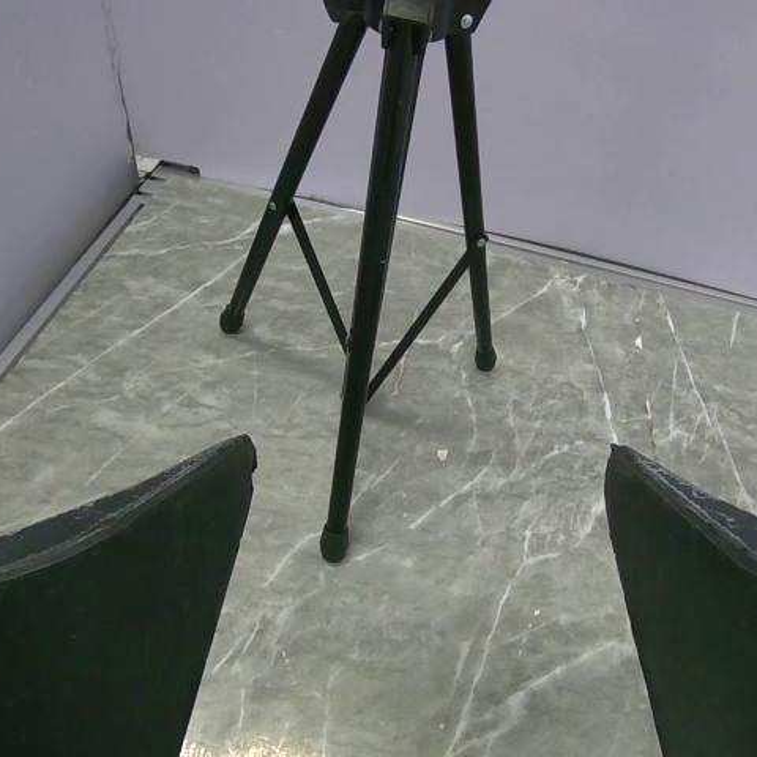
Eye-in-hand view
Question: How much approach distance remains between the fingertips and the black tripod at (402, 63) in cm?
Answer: 19.3 cm

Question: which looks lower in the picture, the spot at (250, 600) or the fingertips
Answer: The spot at (250, 600)

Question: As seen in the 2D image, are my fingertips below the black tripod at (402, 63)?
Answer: Yes

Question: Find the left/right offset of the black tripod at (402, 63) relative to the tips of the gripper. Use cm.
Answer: Left 1.8 cm

